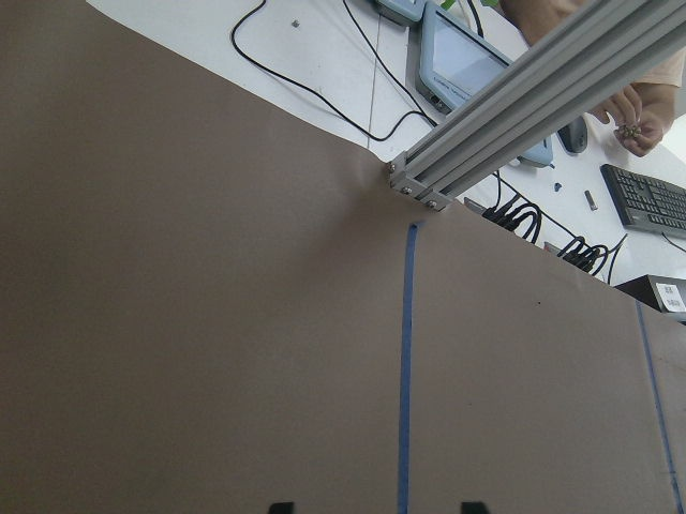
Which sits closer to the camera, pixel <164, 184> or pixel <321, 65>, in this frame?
Pixel <164, 184>
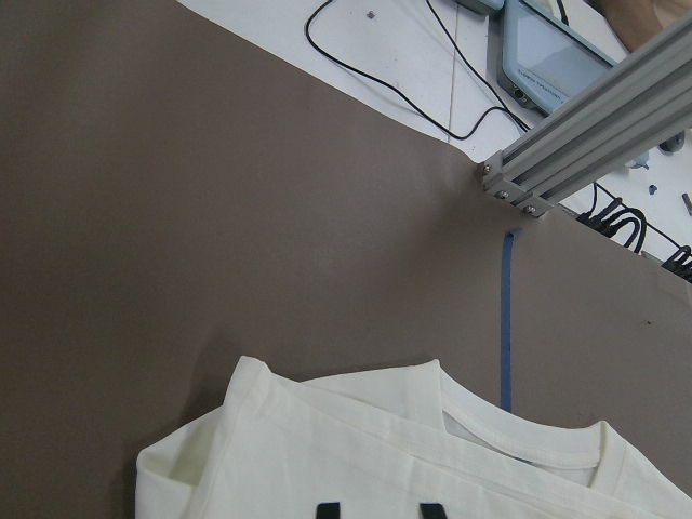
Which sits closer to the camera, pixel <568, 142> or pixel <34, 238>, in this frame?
Pixel <34, 238>
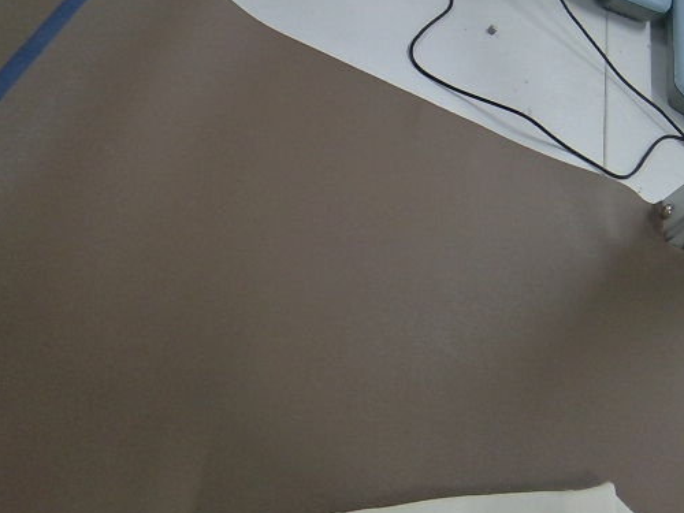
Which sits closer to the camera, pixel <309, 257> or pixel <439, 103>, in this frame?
Pixel <309, 257>
